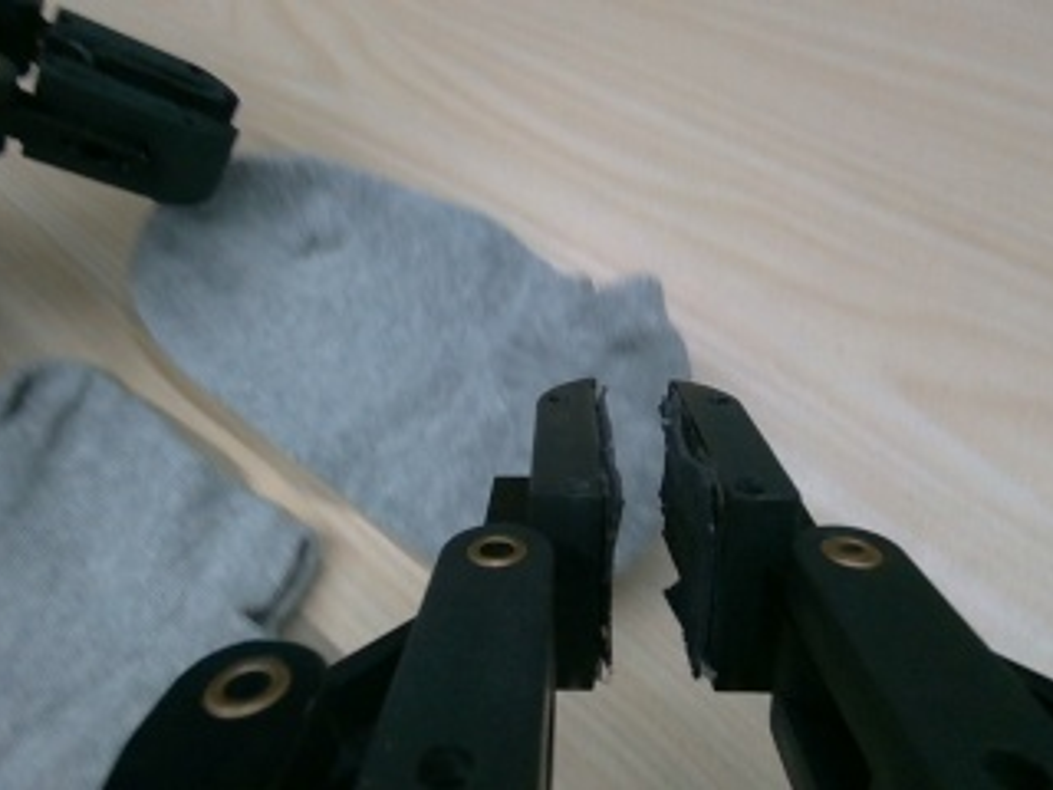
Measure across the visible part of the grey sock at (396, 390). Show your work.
Physical span ≈ 8.1 cm
Edges: (354, 501), (464, 211)
Apparent span = √((464 − 354)² + (501 − 211)²) = 310 px
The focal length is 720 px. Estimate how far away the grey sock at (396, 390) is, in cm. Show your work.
Depth = focal length × physical span / apparent span = 720 × 8.1 / 310 = 18.8 cm
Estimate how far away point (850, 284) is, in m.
0.18
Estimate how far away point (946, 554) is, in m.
0.15
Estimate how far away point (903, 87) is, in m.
0.22
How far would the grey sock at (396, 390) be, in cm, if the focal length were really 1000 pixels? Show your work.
Depth = focal length × physical span / apparent span = 1000 × 8.1 / 310 = 26.1 cm
